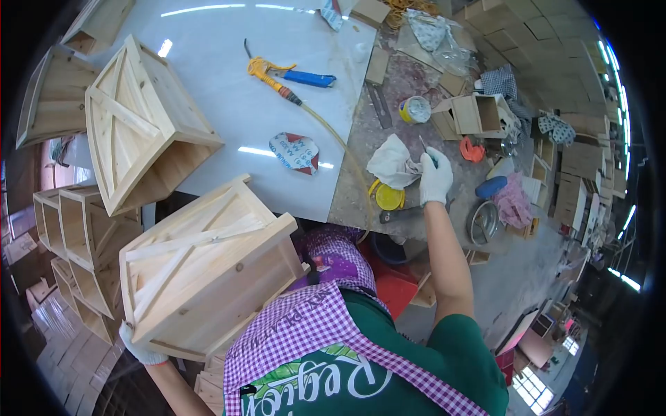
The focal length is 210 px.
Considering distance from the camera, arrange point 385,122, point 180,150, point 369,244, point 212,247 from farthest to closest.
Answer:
point 369,244 > point 385,122 > point 180,150 > point 212,247

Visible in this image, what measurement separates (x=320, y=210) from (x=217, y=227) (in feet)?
0.925

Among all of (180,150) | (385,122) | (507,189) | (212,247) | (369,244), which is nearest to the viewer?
(212,247)

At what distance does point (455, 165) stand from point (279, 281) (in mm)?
639

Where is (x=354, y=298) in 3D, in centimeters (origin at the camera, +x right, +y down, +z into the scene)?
(5.1, 15.7, 36.7)

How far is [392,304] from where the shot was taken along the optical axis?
947 millimetres

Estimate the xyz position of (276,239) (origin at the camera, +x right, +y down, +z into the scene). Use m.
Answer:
(-0.084, 0.045, 0.350)

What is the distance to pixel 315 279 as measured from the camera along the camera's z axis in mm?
456

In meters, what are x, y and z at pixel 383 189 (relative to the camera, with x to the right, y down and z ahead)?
(0.161, -0.067, 0.589)

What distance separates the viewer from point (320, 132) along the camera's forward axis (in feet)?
1.669

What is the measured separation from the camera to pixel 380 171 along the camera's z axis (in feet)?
1.857

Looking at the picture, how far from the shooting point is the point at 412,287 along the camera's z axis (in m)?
1.027

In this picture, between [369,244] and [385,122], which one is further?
[369,244]

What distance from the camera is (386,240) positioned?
1.038 metres

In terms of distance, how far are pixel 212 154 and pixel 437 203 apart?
545 millimetres

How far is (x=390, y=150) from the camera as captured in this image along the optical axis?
1.837ft

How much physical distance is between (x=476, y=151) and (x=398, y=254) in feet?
2.201

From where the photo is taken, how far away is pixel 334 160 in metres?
0.537

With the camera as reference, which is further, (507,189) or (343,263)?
(507,189)

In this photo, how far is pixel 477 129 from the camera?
1.331 feet

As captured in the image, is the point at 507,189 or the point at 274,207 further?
the point at 507,189

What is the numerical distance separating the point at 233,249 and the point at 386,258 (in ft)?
2.910

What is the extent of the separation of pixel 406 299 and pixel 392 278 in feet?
0.517
